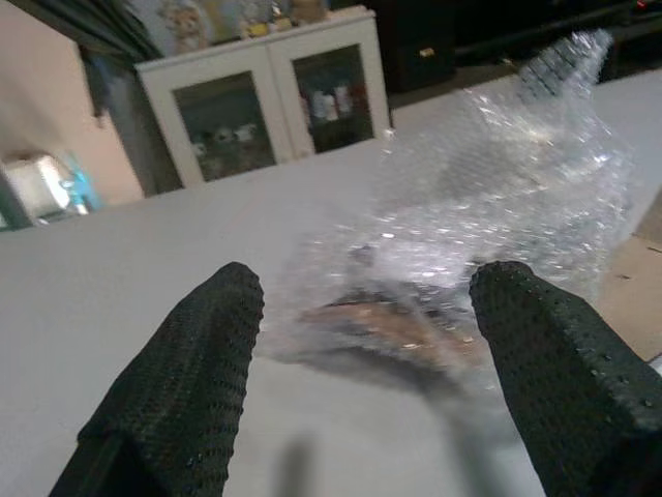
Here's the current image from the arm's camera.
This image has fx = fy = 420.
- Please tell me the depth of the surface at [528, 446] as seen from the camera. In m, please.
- around 0.078 m
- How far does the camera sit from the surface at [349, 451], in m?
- around 0.169 m
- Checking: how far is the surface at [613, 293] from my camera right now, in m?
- around 0.209 m
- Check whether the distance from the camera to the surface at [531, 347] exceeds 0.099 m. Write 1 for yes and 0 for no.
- 0
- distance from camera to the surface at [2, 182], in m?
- around 1.218 m
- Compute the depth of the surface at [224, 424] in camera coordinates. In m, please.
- around 0.075 m
